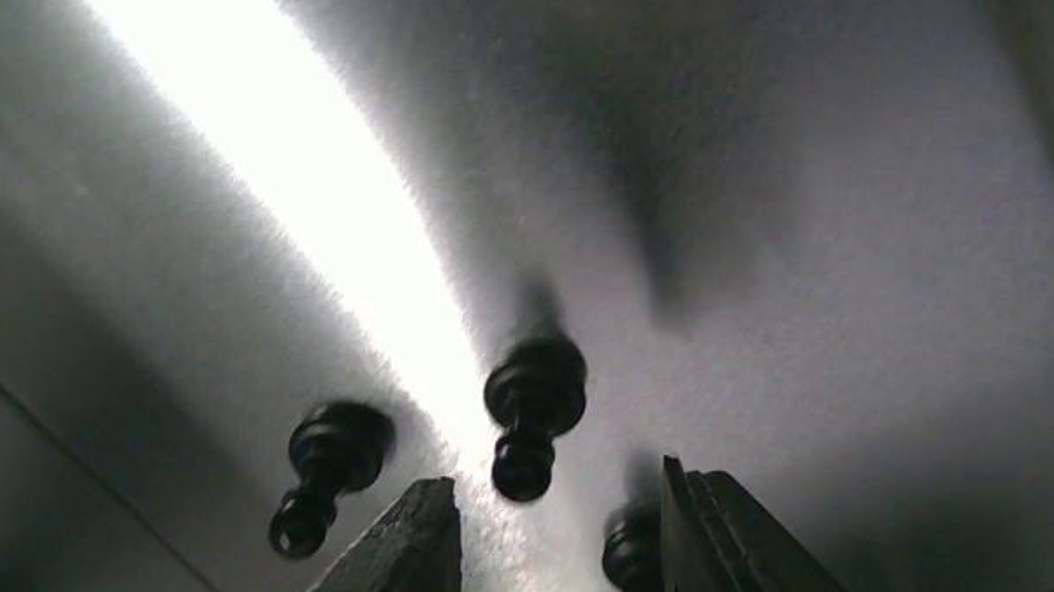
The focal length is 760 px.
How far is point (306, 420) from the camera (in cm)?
12.6
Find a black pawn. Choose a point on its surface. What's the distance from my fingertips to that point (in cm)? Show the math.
Where the fingertips would meet: pixel (575, 519), depth ≈ 9.5 cm
Black pawn: pixel (341, 438), depth ≈ 12.3 cm
Ahead = object depth − fingertip depth = 12.3 − 9.5 = 2.8 cm
Right of the fingertips ≈ -3.8 cm
Down from the fingertips ≈ -0.3 cm
Straight-line distance = √(ahead² + right² + down²) = √(2.8² + (-3.8)² + (-0.3)²) = 4.7 cm
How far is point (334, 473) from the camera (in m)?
0.120
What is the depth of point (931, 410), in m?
0.119
